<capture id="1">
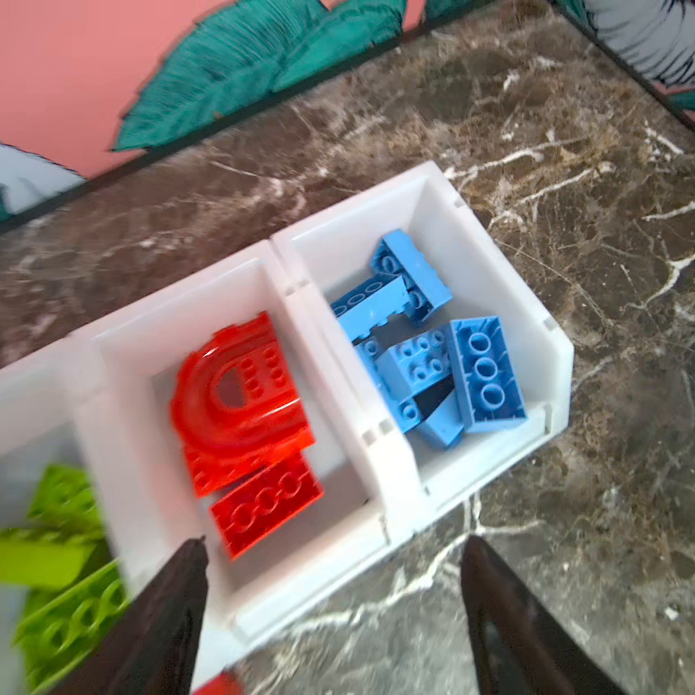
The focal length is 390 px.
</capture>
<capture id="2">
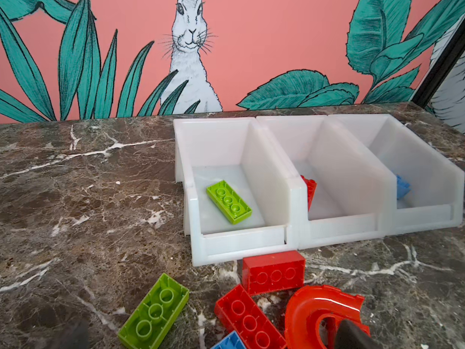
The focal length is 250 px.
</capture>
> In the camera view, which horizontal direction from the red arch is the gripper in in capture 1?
Right
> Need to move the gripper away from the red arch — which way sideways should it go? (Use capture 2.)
Left
